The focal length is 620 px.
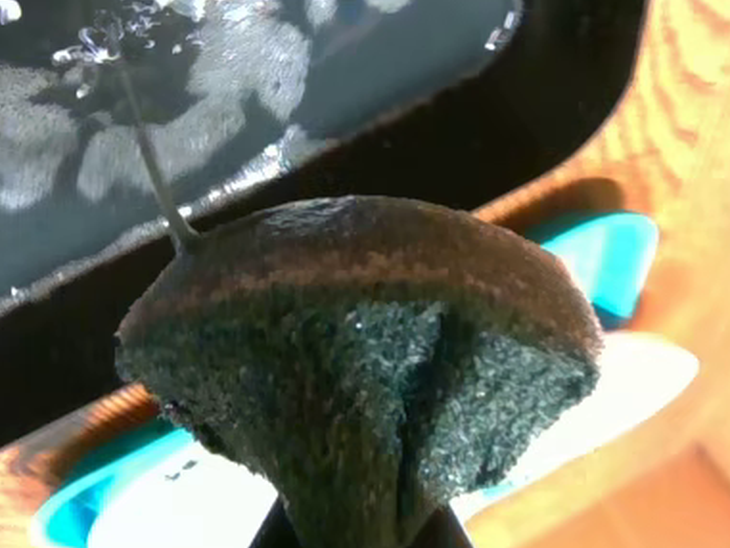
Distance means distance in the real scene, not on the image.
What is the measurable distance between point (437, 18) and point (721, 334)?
1.666ft

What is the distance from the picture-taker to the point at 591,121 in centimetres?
15.4

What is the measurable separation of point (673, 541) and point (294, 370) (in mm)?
1210

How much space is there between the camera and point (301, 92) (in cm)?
15.5

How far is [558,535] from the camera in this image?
1073 mm

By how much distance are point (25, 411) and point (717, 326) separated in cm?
53.6

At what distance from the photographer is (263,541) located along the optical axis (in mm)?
64

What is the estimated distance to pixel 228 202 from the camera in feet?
0.555

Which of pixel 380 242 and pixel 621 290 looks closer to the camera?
pixel 380 242

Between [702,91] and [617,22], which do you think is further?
[702,91]

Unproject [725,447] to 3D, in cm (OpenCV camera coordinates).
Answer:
(59.5, 28.6, 103.9)

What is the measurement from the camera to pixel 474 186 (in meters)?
0.161

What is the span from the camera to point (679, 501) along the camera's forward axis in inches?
42.87

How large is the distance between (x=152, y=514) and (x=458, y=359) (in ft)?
0.977

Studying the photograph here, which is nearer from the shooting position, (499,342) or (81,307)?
(499,342)

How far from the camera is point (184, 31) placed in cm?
12.9

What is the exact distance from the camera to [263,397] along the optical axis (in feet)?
0.222

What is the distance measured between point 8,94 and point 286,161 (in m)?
0.069

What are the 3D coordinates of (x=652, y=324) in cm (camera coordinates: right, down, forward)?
(20.5, 3.6, 44.6)

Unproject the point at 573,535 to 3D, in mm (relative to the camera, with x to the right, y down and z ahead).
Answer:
(354, 442, 1072)

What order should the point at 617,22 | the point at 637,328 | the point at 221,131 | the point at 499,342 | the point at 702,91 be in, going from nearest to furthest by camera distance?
the point at 499,342 → the point at 617,22 → the point at 221,131 → the point at 702,91 → the point at 637,328

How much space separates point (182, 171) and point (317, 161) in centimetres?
3.6

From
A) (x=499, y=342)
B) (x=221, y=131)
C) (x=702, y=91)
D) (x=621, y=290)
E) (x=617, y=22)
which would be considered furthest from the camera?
(x=621, y=290)
